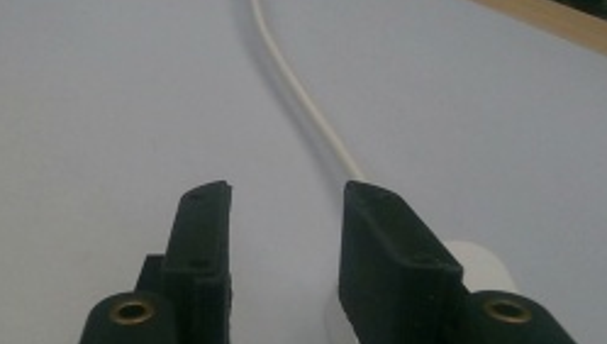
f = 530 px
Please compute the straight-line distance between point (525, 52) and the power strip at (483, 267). roughly 22.9 cm
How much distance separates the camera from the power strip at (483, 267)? It's roughly 21.4 cm from the lens.
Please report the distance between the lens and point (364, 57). Approximately 36.6 cm.
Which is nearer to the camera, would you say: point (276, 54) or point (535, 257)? It's point (535, 257).
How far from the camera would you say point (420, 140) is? About 31.2 cm.
